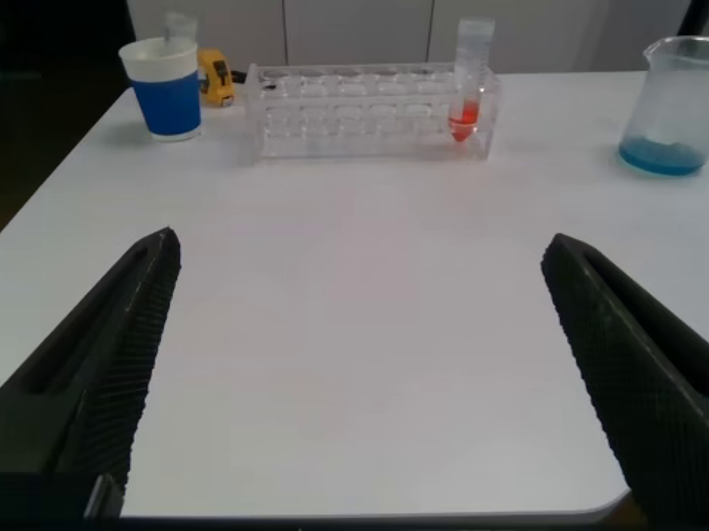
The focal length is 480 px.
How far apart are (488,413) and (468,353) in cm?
4.2

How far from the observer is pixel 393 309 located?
0.321 meters

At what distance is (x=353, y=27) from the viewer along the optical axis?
4.186 ft

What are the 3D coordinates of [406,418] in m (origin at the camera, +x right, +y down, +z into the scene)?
(0.028, 0.082, 0.259)

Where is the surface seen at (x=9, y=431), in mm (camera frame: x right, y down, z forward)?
(-49, 24, 63)

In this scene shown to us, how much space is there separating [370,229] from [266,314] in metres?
0.121

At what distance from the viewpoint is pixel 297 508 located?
22.0 centimetres

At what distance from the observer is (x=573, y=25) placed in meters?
1.082

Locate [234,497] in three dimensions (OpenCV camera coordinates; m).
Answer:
(-0.057, 0.111, 0.222)

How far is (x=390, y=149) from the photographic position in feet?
1.588

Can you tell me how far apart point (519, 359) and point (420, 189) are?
0.640 feet

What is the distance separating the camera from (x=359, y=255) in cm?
36.4

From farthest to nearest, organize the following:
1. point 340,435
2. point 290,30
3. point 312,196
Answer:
point 290,30
point 312,196
point 340,435

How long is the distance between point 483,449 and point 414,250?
163 millimetres

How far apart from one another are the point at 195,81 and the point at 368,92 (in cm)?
18.5

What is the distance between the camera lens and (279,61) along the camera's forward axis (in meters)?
1.319

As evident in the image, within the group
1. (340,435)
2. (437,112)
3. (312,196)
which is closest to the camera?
(340,435)

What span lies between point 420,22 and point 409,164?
981 millimetres

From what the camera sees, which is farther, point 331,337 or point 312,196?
point 312,196

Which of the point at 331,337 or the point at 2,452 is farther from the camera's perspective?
the point at 331,337

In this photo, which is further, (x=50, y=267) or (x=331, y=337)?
(x=50, y=267)

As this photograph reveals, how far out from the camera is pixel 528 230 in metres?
0.394

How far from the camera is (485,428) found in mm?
256
